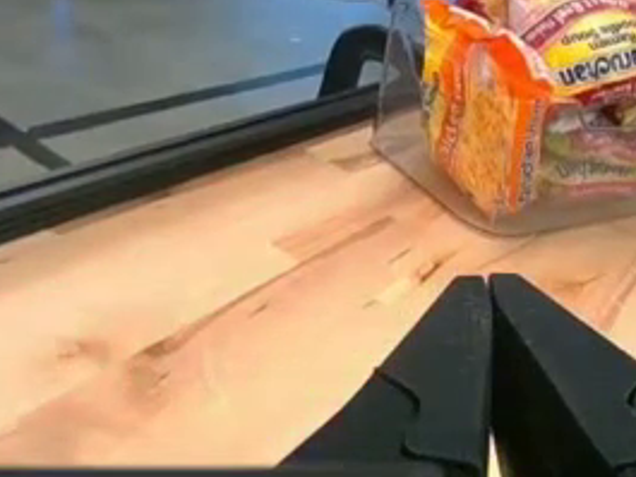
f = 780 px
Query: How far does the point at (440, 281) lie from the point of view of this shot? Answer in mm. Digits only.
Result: 442
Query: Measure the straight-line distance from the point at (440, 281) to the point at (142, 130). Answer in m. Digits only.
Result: 2.166
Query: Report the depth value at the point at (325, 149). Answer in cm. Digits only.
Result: 55.9
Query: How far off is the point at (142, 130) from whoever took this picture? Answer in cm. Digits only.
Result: 249.0
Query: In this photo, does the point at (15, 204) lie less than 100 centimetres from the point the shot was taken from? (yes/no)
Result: yes
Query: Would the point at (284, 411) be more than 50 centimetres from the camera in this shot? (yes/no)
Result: no
